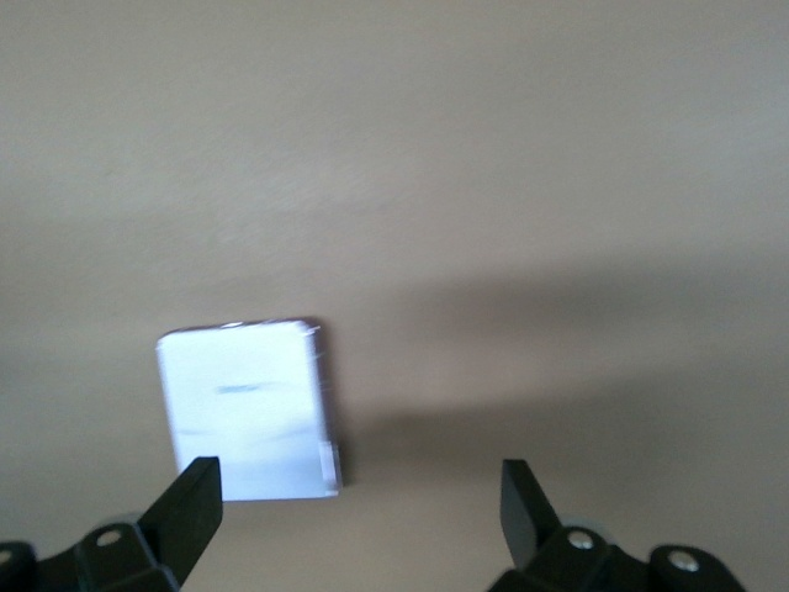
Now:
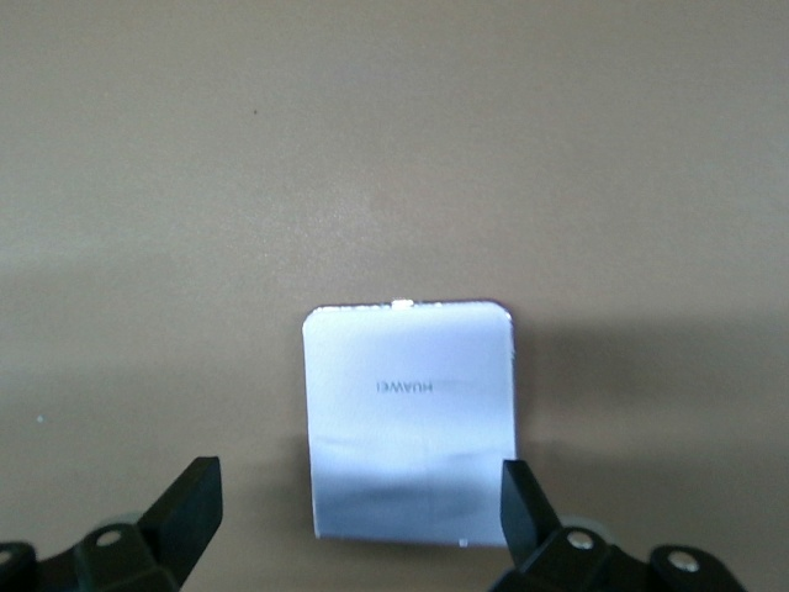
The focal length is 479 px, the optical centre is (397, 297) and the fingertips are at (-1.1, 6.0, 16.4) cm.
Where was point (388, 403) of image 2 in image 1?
[225, 402]
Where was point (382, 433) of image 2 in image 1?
[224, 424]
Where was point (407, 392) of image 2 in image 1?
[238, 393]
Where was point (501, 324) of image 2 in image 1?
[302, 338]
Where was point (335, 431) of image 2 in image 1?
[190, 425]
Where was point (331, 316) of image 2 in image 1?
[176, 339]
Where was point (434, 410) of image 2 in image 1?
[258, 404]
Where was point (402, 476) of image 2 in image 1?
[242, 454]
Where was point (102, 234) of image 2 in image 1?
out of view
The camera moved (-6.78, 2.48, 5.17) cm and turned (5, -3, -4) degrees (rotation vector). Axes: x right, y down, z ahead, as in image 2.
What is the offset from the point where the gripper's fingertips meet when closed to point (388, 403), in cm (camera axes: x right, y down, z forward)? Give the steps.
Match in image 1: (225, 402)
Lens distortion: small
Corrected for the turn = (225, 402) rotated by (-5, 3, 4) degrees = (241, 433)
Shift in x = 241 - 388 = -147 px
Pixels from centre = 241 - 397 = -156 px
Depth = (focal length · move right - pixels from centre · move ahead) / shift = (479 · (-6.78) - (-156) · 5.17) / (-147) = (-3247.62 - (-806.52)) / (-147) = -2441.1 / (-147) = 16.6 cm
Right of the camera = (x - centre x) · depth / focal length = (388 - 397) · 16.6 / 479 = -0.3 cm
Down from the camera = (y - centre y) · depth / focal length = (403 - 297) · 16.6 / 479 = 3.7 cm
From the fingertips = (right, down, depth) - fingertips = (-0.3, 3.7, 16.6) - (-1.1, 6.0, 16.4) = (0.8, -2.3, 0.2) cm
Between the fingers? no
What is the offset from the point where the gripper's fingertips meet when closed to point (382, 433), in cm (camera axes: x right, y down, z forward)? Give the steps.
Match in image 1: (224, 424)
Lens distortion: small
Corrected for the turn = (224, 424) rotated by (-5, 3, 4) degrees = (238, 455)
Shift in x = 238 - 382 = -144 px
Pixels from centre = 238 - 397 = -159 px
Depth = (focal length · move right - pixels from centre · move ahead) / shift = (479 · (-6.78) - (-159) · 5.17) / (-144) = (-3247.62 - (-822.03)) / (-144) = -2425.59 / (-144) = 16.8 cm
Right of the camera = (x - centre x) · depth / focal length = (382 - 397) · 16.8 / 479 = -0.5 cm
Down from the camera = (y - centre y) · depth / focal length = (433 - 297) · 16.8 / 479 = 4.8 cm
From the fingertips = (right, down, depth) - fingertips = (-0.5, 4.8, 16.8) - (-1.1, 6.0, 16.4) = (0.6, -1.2, 0.4) cm
Between the fingers? maybe
